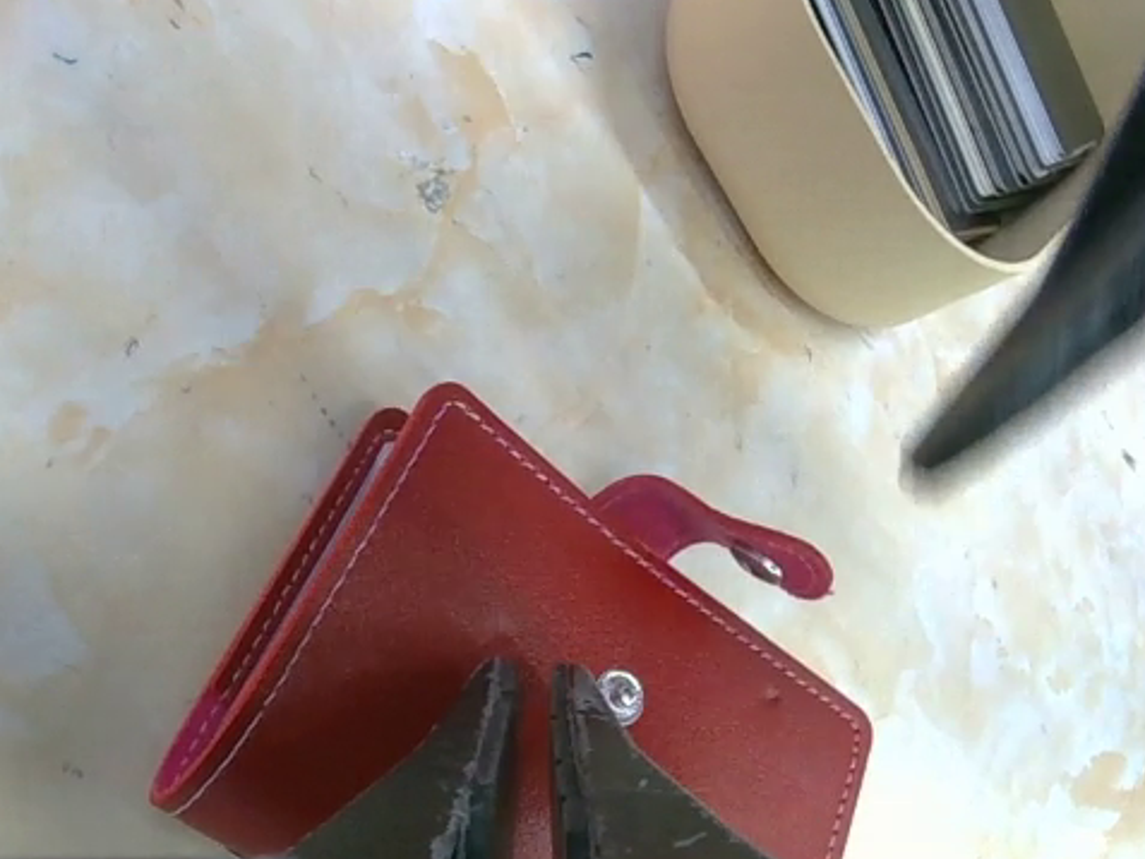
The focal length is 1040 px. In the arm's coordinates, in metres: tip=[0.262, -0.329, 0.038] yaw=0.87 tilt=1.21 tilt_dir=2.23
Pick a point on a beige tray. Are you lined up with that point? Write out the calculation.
Beige tray: pixel (850, 241)
Going straight down, the gripper lands at: (525, 688)
Gap right in the image: about 0.082 m
Gap up in the image: about 0.103 m
Image right, in the arm's axes = (cos(yaw), sin(yaw)) = (cos(0.87), sin(0.87)) = (0.645, 0.764)
Image up, in the arm's axes = (-sin(yaw), cos(yaw)) = (-0.764, 0.645)
Move = gap right * image right + gap up * image up = 0.082 * (0.645, 0.764) + 0.103 * (-0.764, 0.645) = (-0.026, 0.129) m
Target = tip + move = (0.262, -0.329) + (-0.026, 0.129) = (0.236, -0.200) m
Distance to move = sqrt((-0.026)^2 + 0.129^2) = 0.132 m
Lined up (within 0.02 m)? 0.132 >= 0.02, so no
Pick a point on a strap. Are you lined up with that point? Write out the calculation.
Strap: pixel (646, 505)
Going straight down, the gripper lands at: (525, 688)
Gap right in the image: about 0.031 m
Gap up in the image: about 0.036 m
Image right, in the arm's axes = (cos(yaw), sin(yaw)) = (cos(0.87), sin(0.87)) = (0.645, 0.764)
Image up, in the arm's axes = (-sin(yaw), cos(yaw)) = (-0.764, 0.645)
Move = gap right * image right + gap up * image up = 0.031 * (0.645, 0.764) + 0.036 * (-0.764, 0.645) = (-0.008, 0.047) m
Target = tip + move = (0.262, -0.329) + (-0.008, 0.047) = (0.254, -0.282) m
Distance to move = sqrt((-0.008)^2 + 0.047^2) = 0.048 m
Lined up (within 0.02 m)? 0.048 >= 0.02, so no
